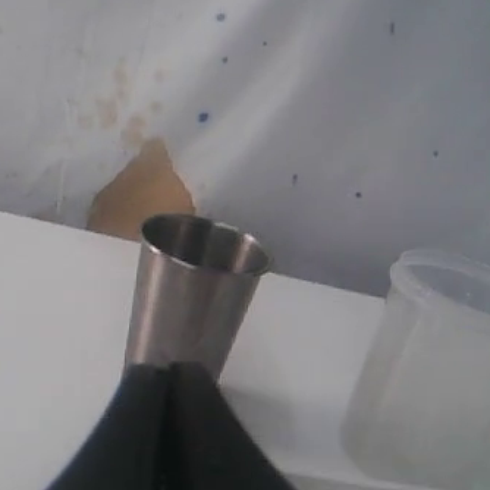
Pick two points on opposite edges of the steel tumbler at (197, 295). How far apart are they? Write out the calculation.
True size ≈ 7.1 cm
Endpoints: (136, 287), (249, 302)
Size in pixels = √((249 − 136)² + (302 − 287)²) = 114 px
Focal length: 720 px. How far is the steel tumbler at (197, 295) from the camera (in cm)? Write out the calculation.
Depth = focal length × true size ÷ size in pixels = 720 × 7.1 ÷ 114 = 44.8 cm
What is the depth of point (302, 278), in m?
0.82
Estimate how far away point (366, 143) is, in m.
0.77
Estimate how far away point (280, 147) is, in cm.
77.3
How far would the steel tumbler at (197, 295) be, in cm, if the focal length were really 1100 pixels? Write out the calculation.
Depth = focal length × true size ÷ size in pixels = 1100 × 7.1 ÷ 114 = 68.5 cm
